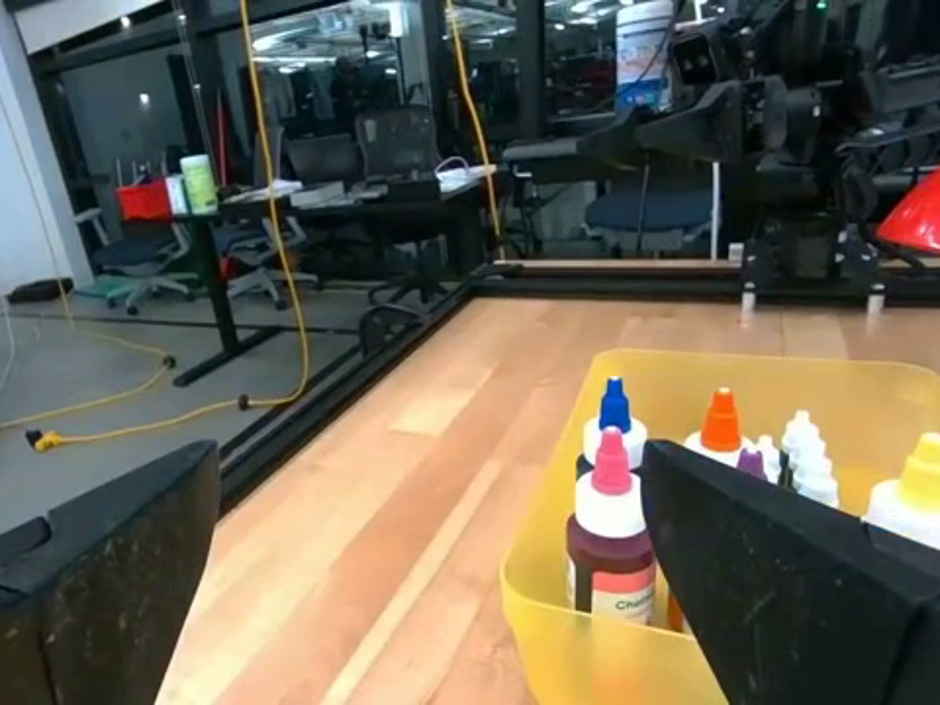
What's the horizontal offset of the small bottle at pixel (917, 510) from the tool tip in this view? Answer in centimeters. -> 17.1 centimeters to the right
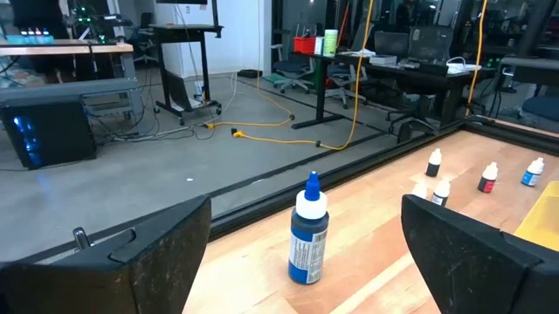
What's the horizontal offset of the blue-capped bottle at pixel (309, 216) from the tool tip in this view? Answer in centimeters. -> 1.3 centimeters to the right
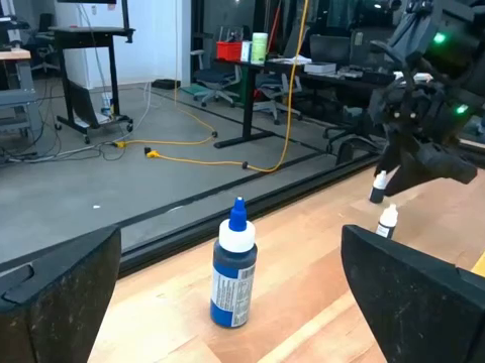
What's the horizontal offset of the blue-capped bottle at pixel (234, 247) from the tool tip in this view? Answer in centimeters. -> 1.3 centimeters to the right
